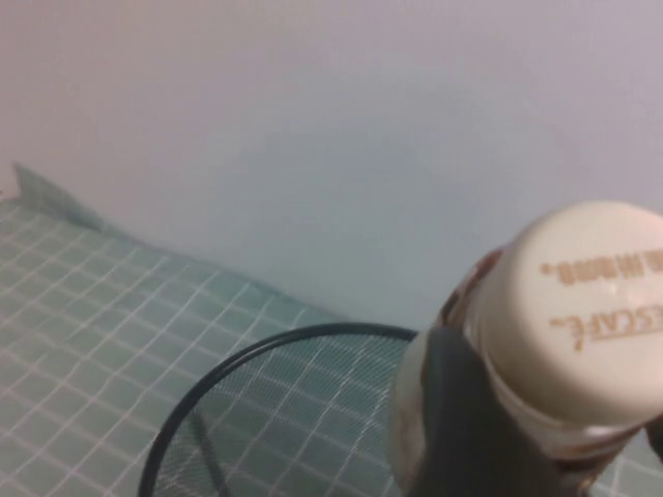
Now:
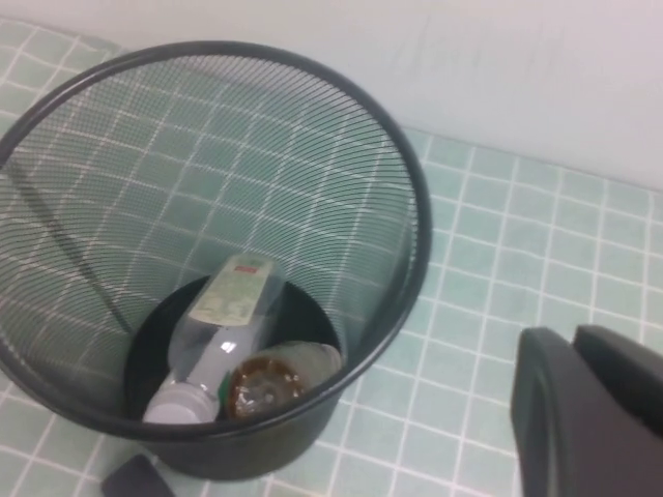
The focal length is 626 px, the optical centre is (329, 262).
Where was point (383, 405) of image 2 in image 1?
out of view
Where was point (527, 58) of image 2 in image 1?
out of view
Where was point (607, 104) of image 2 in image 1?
out of view
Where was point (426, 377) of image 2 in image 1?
out of view
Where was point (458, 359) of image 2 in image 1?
out of view
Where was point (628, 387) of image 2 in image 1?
on the gripper
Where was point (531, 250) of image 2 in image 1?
out of view
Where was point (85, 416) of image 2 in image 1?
out of view
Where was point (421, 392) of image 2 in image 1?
out of view
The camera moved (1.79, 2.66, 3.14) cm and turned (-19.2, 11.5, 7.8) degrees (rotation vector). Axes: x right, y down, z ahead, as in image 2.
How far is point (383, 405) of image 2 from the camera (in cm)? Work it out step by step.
In image 1: out of view, so can't triangulate
Estimated depth ~ 55.1 cm
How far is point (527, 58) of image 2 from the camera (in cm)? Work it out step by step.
In image 1: out of view, so can't triangulate
Estimated depth ~ 55.5 cm
